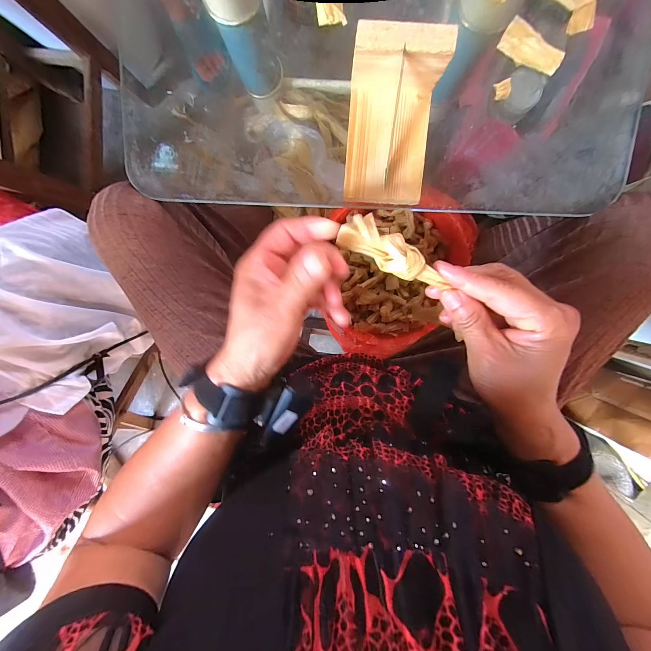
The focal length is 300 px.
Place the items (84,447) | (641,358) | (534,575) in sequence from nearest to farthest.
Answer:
(534,575)
(84,447)
(641,358)

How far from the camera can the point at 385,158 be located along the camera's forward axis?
28.3 cm

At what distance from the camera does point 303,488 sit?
0.608 ft

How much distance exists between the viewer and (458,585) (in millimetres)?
154

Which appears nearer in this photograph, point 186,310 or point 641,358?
point 186,310

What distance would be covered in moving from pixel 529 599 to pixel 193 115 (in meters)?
0.985

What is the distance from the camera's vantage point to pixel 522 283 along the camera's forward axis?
20.7 centimetres

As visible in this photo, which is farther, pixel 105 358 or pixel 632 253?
pixel 105 358

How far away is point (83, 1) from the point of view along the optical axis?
496 millimetres

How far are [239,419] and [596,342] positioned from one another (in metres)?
0.344

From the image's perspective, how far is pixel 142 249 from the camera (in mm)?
303

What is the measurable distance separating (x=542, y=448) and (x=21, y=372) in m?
0.557

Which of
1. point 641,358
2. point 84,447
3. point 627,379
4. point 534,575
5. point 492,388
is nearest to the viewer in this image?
point 534,575

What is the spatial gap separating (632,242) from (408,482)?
285 millimetres

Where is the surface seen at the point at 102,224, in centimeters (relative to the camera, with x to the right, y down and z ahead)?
(-22.5, -10.2, 29.6)

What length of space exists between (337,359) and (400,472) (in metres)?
0.204

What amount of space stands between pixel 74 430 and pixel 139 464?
251 millimetres

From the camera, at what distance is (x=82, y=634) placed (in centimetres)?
15.6

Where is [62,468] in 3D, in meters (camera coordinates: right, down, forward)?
(-0.351, 0.190, 0.392)

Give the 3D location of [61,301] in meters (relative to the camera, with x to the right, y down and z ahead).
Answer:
(-0.342, -0.032, 0.380)

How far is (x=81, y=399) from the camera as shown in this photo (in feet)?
1.353

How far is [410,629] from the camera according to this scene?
14.3 centimetres

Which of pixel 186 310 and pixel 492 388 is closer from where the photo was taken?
pixel 492 388
